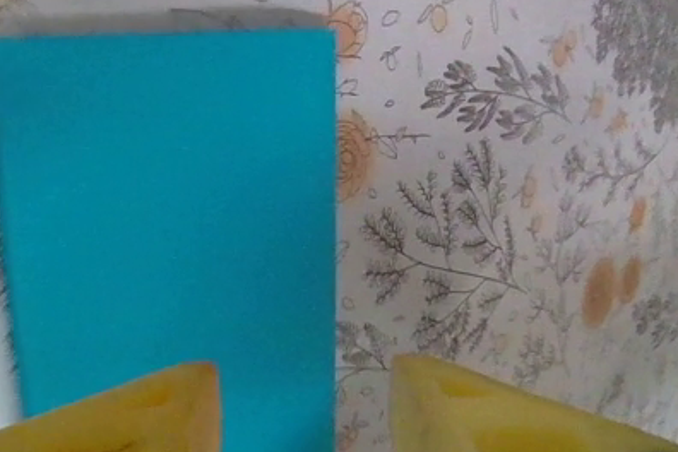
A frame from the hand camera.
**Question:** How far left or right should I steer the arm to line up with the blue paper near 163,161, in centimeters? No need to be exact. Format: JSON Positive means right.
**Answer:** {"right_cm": -3}

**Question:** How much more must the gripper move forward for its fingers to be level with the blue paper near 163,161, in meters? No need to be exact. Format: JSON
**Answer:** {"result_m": 0.07}

